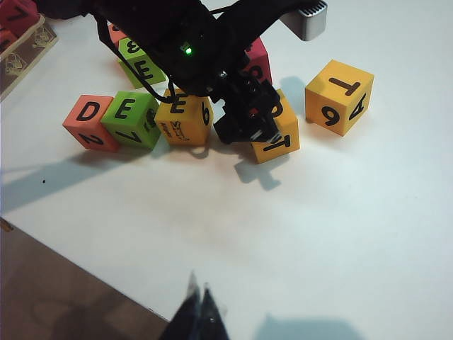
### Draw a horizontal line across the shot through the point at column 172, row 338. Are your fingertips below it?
no

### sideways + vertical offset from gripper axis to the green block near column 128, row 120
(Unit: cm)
left by 11.6 centimetres and down by 6.6 centimetres

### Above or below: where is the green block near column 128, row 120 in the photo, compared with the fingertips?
above

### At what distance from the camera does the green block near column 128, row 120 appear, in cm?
37.6 centimetres

